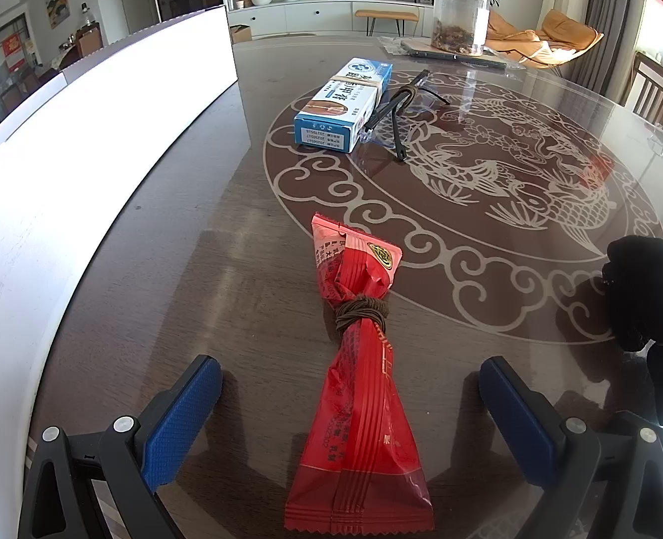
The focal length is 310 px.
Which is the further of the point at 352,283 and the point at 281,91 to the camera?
the point at 281,91

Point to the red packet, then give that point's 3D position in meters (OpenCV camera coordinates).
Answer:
(357, 404), at (0.007, 0.037, 0.078)

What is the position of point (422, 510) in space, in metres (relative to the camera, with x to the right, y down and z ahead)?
(0.024, 0.068, 0.063)

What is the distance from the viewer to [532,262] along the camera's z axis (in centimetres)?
14.0

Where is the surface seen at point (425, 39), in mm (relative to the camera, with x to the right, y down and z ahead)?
(148, -379, 382)

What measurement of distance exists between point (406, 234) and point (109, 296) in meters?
0.170

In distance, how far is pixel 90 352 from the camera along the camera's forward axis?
0.122m

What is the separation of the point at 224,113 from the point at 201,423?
265 mm

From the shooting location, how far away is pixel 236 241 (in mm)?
158

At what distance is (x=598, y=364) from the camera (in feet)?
0.337

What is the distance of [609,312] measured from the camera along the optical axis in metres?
0.117

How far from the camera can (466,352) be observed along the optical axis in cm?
11.6

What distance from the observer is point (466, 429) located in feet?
0.322

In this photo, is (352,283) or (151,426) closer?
(151,426)

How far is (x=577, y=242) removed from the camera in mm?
146

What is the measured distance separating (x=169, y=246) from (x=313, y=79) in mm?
244

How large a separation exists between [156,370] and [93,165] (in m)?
0.139

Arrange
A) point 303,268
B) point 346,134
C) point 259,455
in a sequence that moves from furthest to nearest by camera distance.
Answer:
point 346,134, point 303,268, point 259,455
